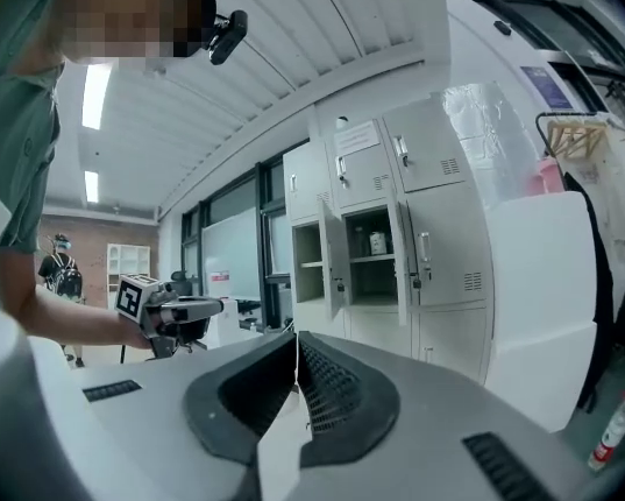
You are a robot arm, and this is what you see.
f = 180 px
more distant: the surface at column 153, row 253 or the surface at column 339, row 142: the surface at column 153, row 253
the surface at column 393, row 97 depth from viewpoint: 1.09 metres
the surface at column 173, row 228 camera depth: 3.18 metres
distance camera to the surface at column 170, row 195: 2.98 metres
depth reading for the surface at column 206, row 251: 2.81 metres
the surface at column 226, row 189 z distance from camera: 2.64 metres
